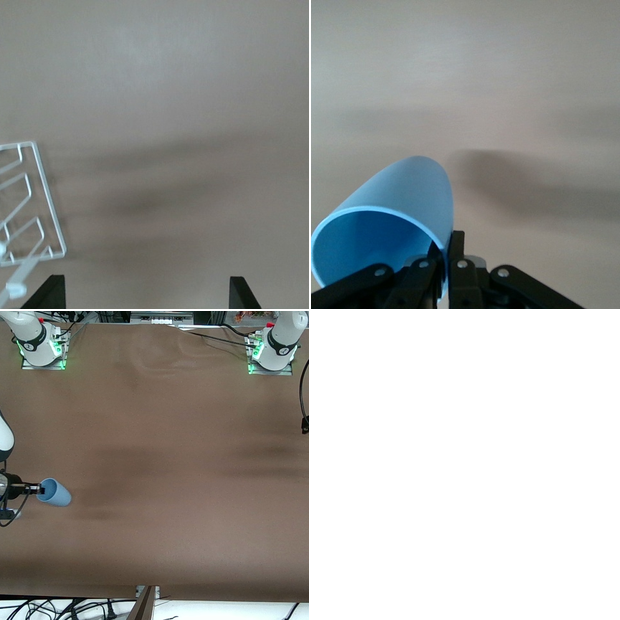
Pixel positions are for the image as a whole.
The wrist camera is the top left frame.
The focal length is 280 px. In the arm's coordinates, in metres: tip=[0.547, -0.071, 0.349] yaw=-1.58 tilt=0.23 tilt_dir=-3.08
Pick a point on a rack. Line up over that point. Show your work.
Rack: at (52, 207)
Going straight down, the gripper lands at: (157, 148)
Offset right in the image: about -0.203 m
Offset up in the image: about -0.107 m
Image right, in the arm's axes = (cos(yaw), sin(yaw)) = (cos(-1.58), sin(-1.58)) = (-0.009, -1.000)
Image up, in the arm's axes = (-sin(yaw), cos(yaw)) = (1.000, -0.009)
Move = offset right * image right + offset up * image up = -0.203 * (-0.009, -1.000) + (-0.107) * (1.000, -0.009) = (-0.105, 0.204) m
Target = tip + move = (0.547, -0.071) + (-0.105, 0.204) = (0.442, 0.133) m
Length of the move = sqrt((-0.105)^2 + 0.204^2) = 0.229 m
Already lined up (within 0.02 m)? 0.229 >= 0.02, so no
